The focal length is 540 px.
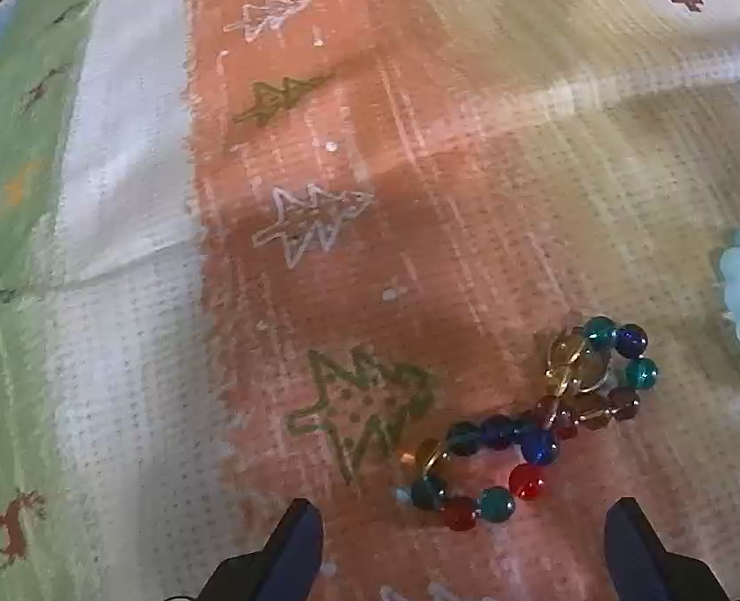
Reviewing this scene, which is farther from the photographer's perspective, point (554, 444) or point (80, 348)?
point (80, 348)

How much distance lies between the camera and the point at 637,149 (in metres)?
0.16

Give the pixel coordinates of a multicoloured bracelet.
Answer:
(532,425)

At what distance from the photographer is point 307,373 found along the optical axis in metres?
0.15

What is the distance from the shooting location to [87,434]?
0.16 meters

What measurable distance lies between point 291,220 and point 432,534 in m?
0.11

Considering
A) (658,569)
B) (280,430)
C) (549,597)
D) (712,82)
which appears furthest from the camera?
(712,82)

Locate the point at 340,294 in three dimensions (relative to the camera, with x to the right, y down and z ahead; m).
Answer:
(-0.009, -0.002, 0.162)

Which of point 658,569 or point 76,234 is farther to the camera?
point 76,234

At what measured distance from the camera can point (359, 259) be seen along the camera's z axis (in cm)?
16.6

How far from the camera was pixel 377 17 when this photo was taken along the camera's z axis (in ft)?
0.72

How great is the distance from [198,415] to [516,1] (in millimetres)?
208

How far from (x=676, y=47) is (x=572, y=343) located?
0.471ft

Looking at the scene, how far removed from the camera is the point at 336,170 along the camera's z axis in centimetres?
18.3

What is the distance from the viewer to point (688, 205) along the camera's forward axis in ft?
0.50

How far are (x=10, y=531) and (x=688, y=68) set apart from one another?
307 millimetres

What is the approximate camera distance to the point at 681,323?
0.452ft

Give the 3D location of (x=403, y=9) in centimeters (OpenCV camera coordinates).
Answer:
(1.0, -13.2, 21.8)

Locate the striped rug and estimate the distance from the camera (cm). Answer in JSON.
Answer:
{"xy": [121, 255], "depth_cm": 18.4}
